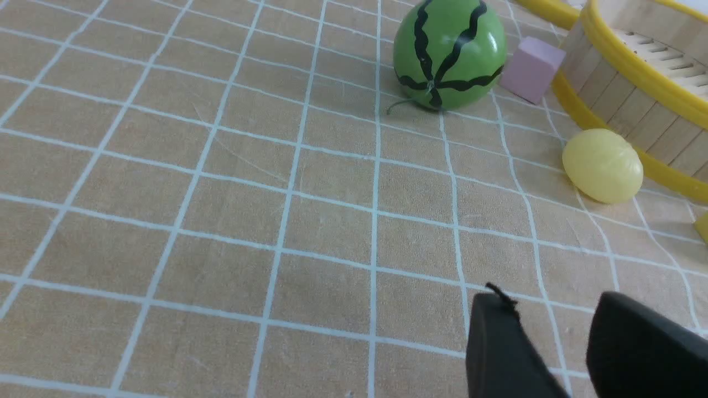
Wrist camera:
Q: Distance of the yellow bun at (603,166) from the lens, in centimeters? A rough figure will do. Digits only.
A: 33
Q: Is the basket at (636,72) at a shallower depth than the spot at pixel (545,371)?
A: No
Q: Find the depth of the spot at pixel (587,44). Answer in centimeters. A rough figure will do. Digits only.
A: 40
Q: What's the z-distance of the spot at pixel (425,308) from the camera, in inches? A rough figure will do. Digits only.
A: 9
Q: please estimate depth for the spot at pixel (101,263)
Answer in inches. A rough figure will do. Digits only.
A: 8
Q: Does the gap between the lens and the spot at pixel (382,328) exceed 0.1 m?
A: Yes
